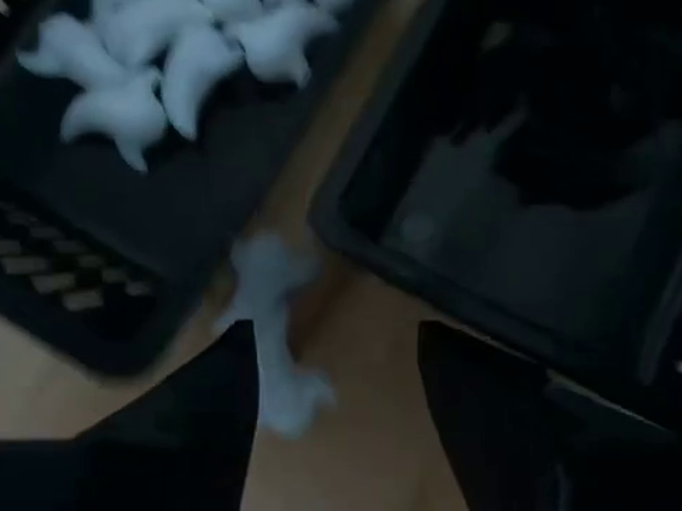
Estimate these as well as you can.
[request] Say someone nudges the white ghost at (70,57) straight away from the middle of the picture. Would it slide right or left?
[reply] left
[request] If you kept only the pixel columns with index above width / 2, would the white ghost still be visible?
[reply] no
